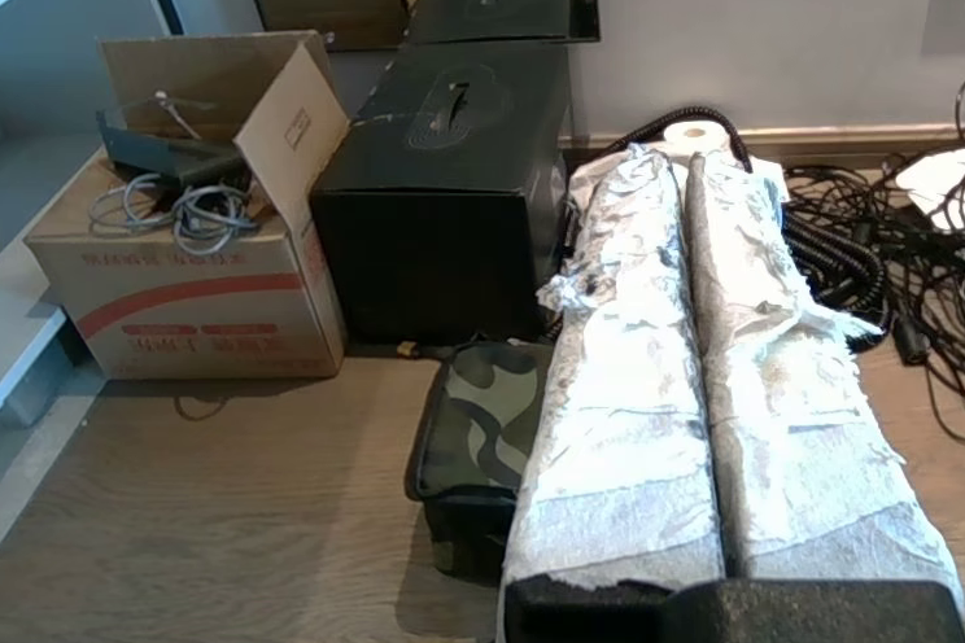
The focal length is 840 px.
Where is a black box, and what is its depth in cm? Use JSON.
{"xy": [440, 186], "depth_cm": 93.6}
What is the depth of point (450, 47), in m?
1.218
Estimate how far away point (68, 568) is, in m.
0.870
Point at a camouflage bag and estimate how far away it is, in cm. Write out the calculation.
Position in the image: (480, 419)
Opposite edges: (440, 571), (499, 342)
Size in pixels = sqrt((499 - 440)^2 + (571 - 342)^2) = 236 px
Actual size ≈ 22.9 cm
Distance = focal length * actual size / size in pixels = 840 * 22.9 / 236 = 81.5 cm
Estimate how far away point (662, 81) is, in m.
1.285
